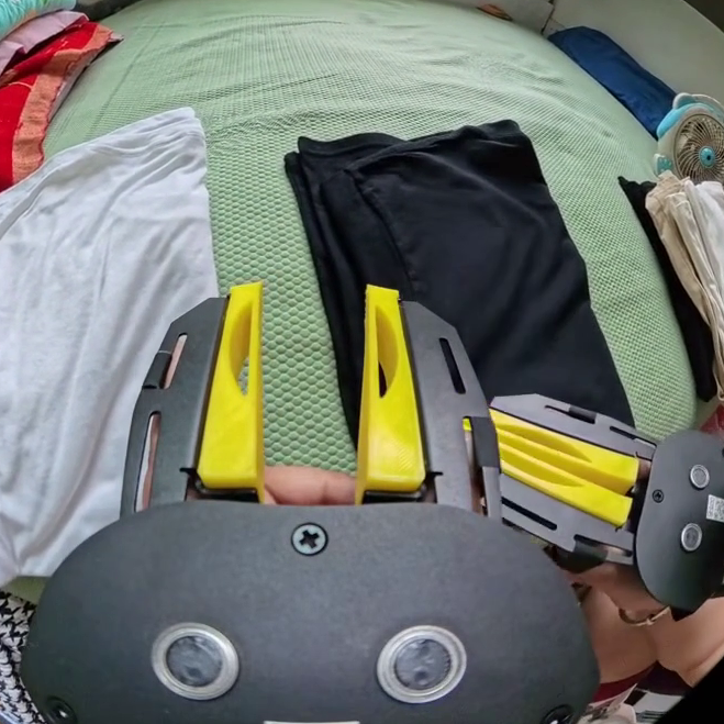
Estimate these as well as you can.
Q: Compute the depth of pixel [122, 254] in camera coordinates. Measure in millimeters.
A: 169 mm.
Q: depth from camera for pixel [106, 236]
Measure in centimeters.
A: 16.9 cm.
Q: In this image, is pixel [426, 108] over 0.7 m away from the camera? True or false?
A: False.
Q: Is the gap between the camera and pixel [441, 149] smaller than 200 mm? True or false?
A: False.
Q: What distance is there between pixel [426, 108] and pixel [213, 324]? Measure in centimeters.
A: 46.3 cm.
